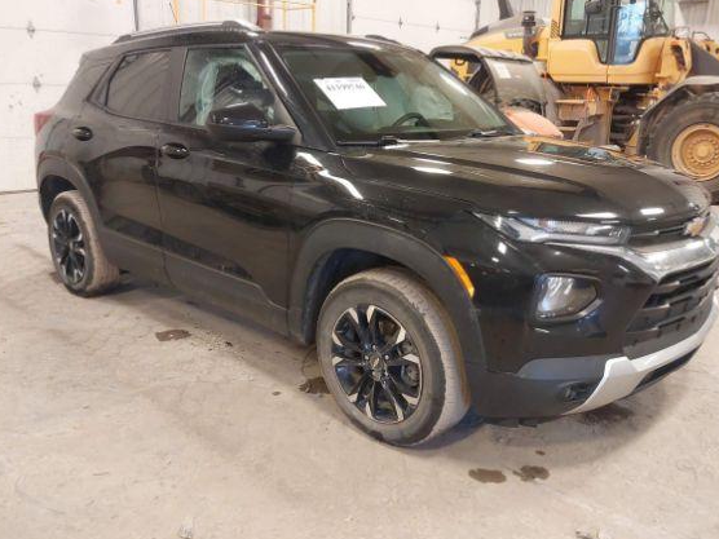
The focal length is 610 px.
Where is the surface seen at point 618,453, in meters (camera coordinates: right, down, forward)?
(0.98, 0.69, 2.29)

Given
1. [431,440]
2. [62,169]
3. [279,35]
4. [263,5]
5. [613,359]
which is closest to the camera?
[613,359]

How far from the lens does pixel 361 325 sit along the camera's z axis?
2.31 m

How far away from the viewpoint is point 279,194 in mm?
2444

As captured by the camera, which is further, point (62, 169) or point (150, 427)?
point (62, 169)

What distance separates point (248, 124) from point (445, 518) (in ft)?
5.13

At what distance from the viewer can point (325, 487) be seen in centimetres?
208

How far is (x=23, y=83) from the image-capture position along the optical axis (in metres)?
7.77

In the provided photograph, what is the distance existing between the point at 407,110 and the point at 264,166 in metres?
0.75

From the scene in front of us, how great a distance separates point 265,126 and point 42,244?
11.7 ft

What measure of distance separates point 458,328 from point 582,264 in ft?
1.44

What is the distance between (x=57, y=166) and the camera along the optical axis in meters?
3.71

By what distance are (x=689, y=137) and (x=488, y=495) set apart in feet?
20.6

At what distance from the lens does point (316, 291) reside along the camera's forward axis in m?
2.46

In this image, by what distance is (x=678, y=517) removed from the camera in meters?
1.95

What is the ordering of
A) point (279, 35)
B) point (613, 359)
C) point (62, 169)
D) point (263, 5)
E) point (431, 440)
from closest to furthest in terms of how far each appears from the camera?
point (613, 359) → point (431, 440) → point (279, 35) → point (62, 169) → point (263, 5)

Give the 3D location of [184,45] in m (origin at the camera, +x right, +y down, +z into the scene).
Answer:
(-0.84, -1.07, 2.97)

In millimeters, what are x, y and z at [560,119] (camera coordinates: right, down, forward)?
(2666, -1988, 8055)

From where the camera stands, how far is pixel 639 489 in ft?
6.84

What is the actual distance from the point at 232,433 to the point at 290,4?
910 centimetres

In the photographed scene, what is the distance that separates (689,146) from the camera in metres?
6.90

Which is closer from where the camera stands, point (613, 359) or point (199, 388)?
point (613, 359)

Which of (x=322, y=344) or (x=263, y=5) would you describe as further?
(x=263, y=5)
